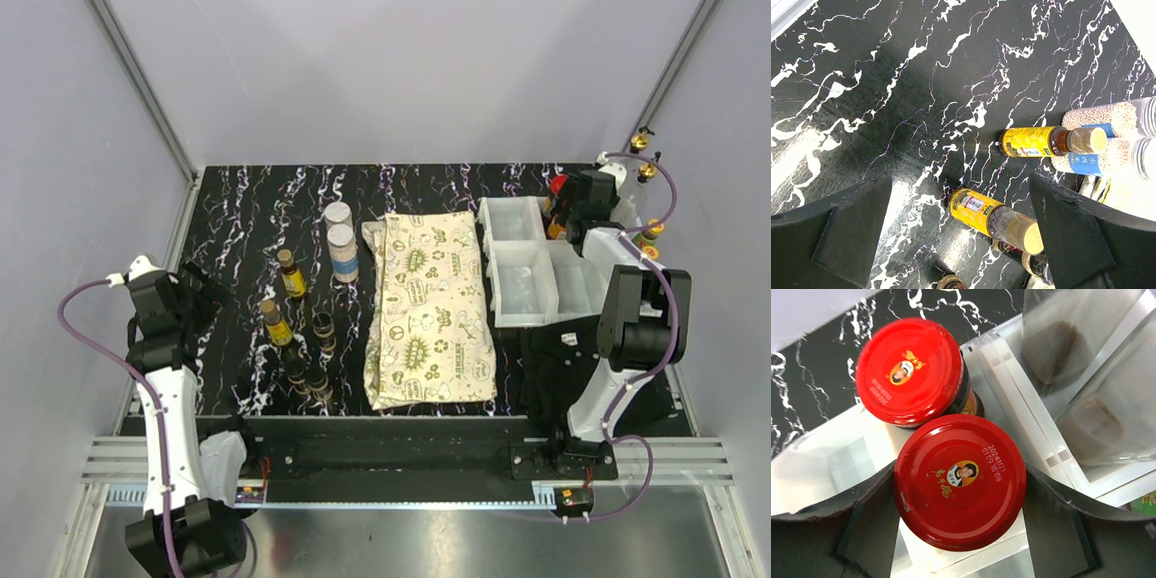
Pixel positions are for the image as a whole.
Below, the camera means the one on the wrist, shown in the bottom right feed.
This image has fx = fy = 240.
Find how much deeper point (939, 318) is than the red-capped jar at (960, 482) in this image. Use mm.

182

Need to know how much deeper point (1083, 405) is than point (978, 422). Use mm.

21

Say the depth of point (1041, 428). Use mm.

174

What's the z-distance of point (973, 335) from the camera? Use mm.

283

